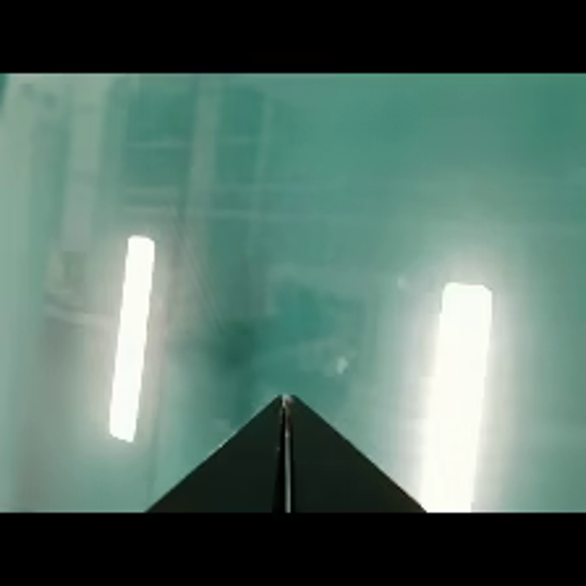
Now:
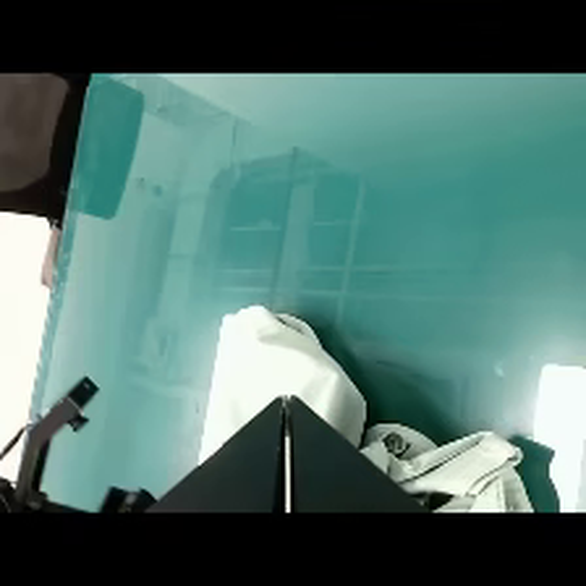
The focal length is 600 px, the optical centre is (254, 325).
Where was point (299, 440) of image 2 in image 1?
on the gripper
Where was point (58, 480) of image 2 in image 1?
out of view
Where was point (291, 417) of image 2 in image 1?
on the gripper
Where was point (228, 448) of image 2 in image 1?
on the gripper
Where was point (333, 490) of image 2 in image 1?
on the gripper
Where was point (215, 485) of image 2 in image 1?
on the gripper
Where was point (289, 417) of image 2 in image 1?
on the gripper
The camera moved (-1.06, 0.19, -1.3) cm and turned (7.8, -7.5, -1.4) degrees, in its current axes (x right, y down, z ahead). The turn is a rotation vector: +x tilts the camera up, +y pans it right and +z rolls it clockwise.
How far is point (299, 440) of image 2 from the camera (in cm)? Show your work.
Match in image 1: it moves with the camera, so can't triangulate
Depth ≈ 13.9 cm
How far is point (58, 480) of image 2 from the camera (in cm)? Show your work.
Match in image 1: out of view, so can't triangulate
Depth ≈ 78.1 cm
